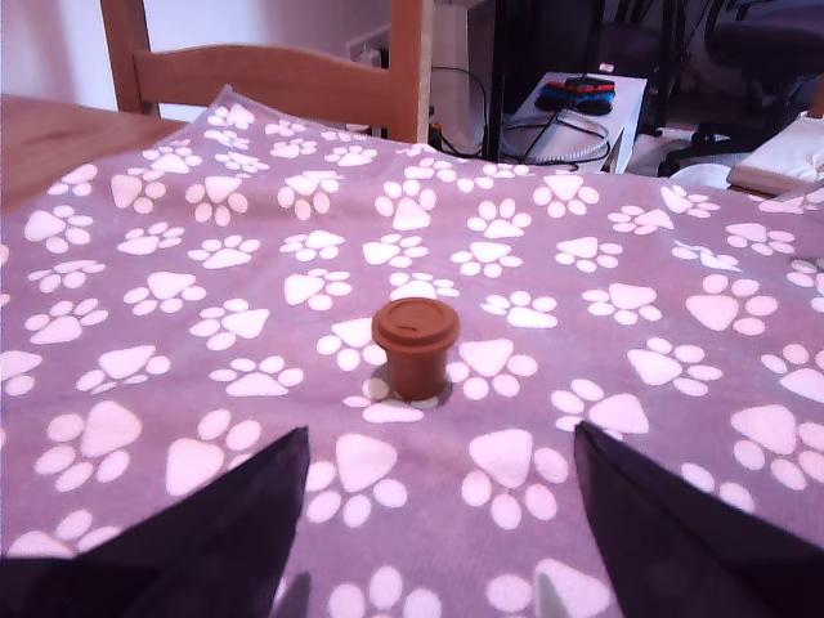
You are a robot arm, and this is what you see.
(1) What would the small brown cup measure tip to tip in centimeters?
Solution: 3.7 cm
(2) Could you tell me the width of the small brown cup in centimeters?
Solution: 2.3 cm
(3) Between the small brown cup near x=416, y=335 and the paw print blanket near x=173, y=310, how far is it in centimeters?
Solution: 12.4 cm
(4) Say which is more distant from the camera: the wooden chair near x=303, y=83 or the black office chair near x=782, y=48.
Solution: the black office chair
